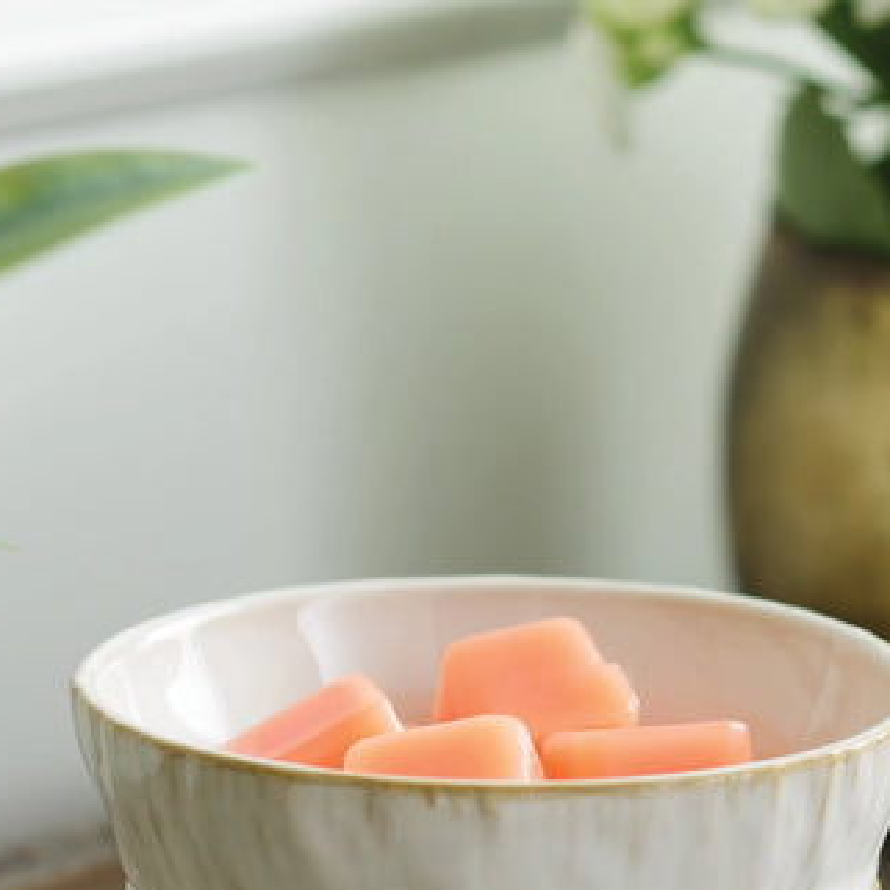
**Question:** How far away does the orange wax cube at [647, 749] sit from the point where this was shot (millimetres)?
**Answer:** 631 mm

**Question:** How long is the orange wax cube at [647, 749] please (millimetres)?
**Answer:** 32 mm

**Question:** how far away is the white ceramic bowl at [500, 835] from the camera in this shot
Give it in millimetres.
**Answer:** 587 mm

